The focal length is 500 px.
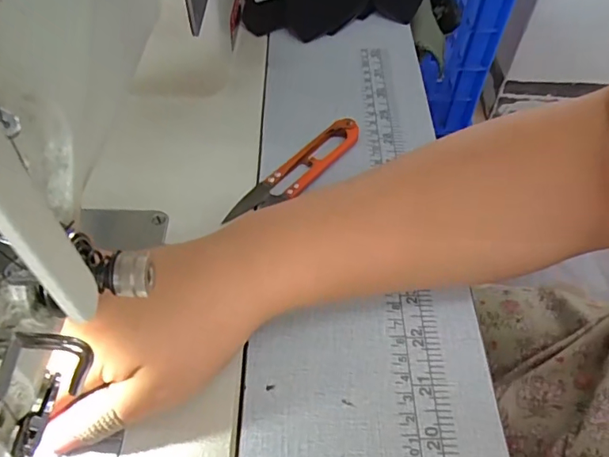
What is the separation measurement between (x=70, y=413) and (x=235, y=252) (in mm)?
101

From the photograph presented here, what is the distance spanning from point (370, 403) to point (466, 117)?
732mm

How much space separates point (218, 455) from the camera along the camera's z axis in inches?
8.93

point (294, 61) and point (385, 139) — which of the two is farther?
point (294, 61)

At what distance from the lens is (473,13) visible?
2.393 feet

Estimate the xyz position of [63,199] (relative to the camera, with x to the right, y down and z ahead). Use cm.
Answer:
(-7.0, -0.9, 14.5)

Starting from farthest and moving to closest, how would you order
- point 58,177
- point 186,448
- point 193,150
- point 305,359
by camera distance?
point 193,150
point 305,359
point 186,448
point 58,177

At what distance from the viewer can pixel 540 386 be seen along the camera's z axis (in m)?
0.406

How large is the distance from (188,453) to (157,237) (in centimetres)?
12.6

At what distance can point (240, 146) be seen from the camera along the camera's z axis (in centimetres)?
35.5

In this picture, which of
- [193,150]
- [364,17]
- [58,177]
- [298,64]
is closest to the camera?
[58,177]

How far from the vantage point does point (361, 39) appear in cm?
42.7

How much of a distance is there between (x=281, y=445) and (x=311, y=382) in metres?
0.033

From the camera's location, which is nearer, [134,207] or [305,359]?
[305,359]

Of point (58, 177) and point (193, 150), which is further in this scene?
point (193, 150)

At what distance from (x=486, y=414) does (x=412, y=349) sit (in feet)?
0.152

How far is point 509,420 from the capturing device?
1.339ft

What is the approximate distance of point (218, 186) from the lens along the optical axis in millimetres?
327

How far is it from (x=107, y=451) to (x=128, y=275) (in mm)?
130

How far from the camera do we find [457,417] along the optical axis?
0.787ft

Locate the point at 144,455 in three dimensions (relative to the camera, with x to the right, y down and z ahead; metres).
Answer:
(-0.073, 0.103, 0.226)

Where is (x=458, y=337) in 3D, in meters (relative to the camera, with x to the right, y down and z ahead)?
(0.083, 0.058, 0.265)

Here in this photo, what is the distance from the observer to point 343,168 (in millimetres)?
334
